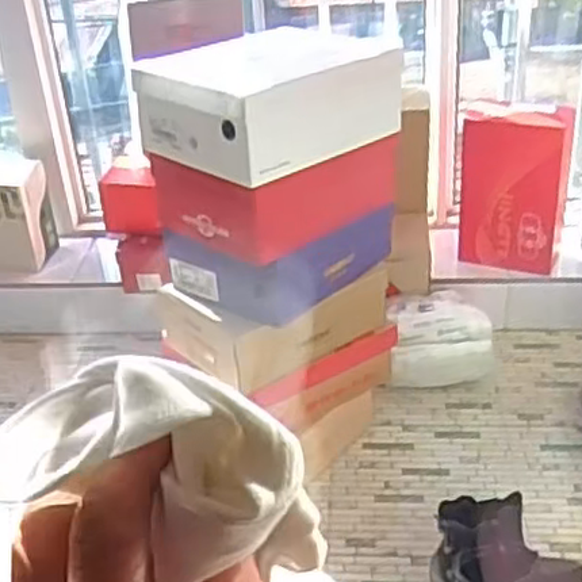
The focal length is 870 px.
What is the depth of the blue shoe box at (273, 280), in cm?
136.9
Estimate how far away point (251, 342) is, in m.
1.353
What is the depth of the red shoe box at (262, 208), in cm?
130.5
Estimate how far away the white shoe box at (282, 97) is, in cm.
122.3
